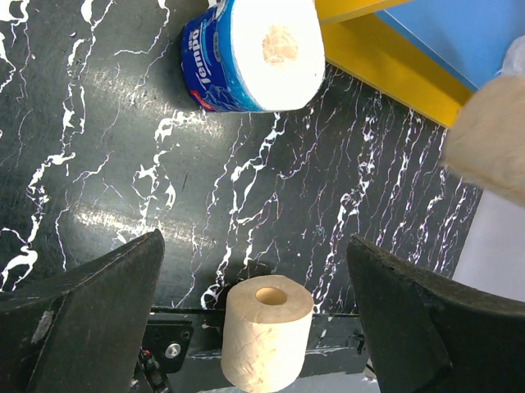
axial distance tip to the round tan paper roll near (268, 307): 7 cm
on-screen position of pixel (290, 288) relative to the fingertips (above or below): below
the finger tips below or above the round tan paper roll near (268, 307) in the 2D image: above
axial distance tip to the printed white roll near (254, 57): 18 cm
